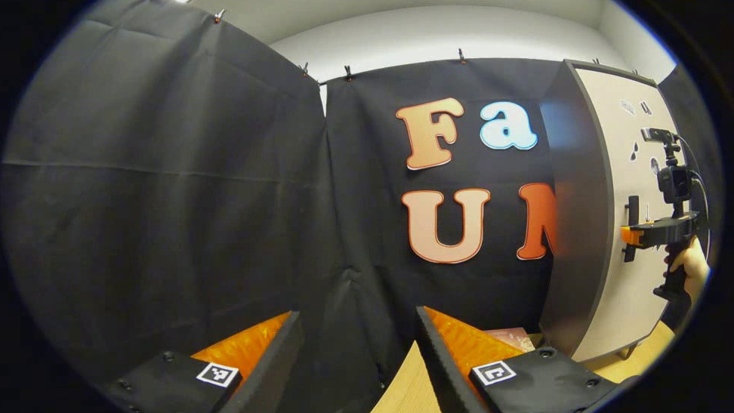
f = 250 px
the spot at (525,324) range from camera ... 71.4 centimeters
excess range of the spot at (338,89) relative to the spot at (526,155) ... 27.9 centimeters
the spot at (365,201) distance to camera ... 102.0 centimeters
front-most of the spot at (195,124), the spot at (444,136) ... the spot at (195,124)
